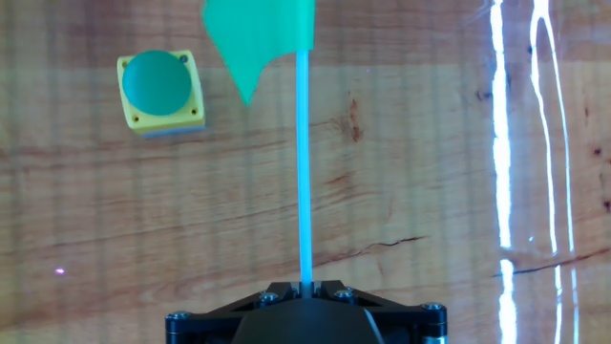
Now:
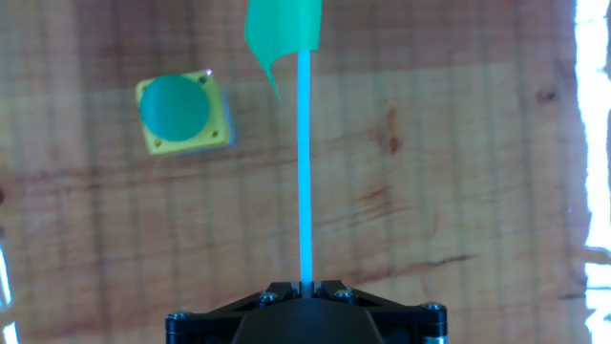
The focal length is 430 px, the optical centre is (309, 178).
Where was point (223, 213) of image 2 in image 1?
[192, 195]
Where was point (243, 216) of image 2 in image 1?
[213, 198]
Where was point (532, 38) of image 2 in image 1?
[471, 46]
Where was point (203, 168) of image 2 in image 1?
[173, 150]
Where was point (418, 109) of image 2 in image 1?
[377, 102]
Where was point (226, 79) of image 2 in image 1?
[200, 64]
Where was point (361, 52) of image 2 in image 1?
[326, 47]
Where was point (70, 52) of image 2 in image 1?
[34, 27]
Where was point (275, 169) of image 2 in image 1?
[245, 153]
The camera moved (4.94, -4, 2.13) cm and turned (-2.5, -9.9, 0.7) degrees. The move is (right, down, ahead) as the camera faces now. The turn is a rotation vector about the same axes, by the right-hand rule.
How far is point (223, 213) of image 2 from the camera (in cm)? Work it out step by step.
In image 1: (192, 195)
Lens distortion: small
Corrected for the turn = (192, 195) rotated by (2.5, 9.9, -0.7) degrees = (269, 177)
Parallax in x = 269 - 223 = 46 px
Pixels from centre = 269 - 309 = -40 px
Depth = (focal length * move right - pixels from centre * move ahead) / parallax = (430 * 4.94 - (-40) * 2.13) / 46 = (2124.2 - (-85.2)) / 46 = 2209.4 / 46 = 48.0 cm
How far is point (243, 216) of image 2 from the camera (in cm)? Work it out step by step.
In image 1: (213, 198)
Lens distortion: small
Corrected for the turn = (213, 198) rotated by (2.5, 9.9, -0.7) degrees = (289, 180)
Parallax in x = 289 - 243 = 46 px
Pixels from centre = 289 - 309 = -20 px
Depth = (focal length * move right - pixels from centre * move ahead) / parallax = (430 * 4.94 - (-20) * 2.13) / 46 = (2124.2 - (-42.6)) / 46 = 2166.8 / 46 = 47.1 cm
